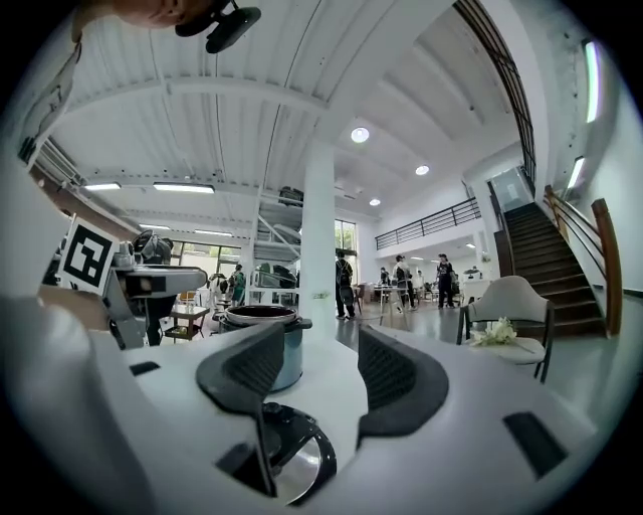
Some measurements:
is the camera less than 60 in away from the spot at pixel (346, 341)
No.
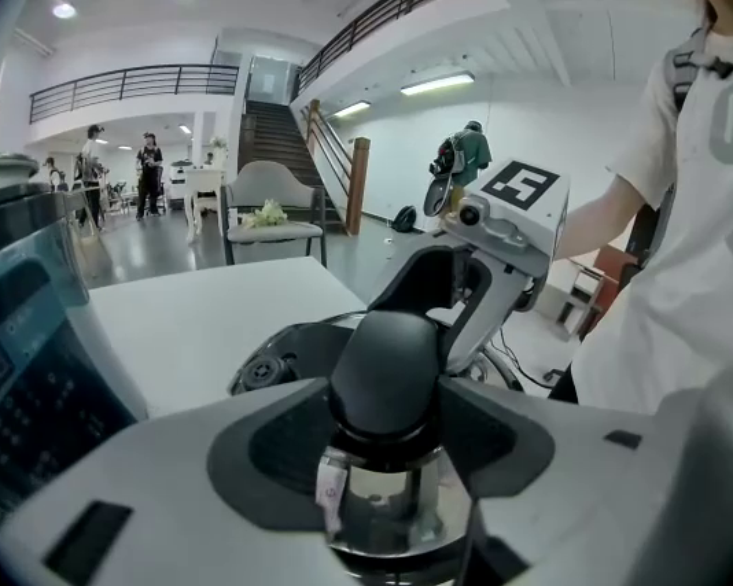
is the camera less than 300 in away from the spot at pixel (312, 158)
Yes.
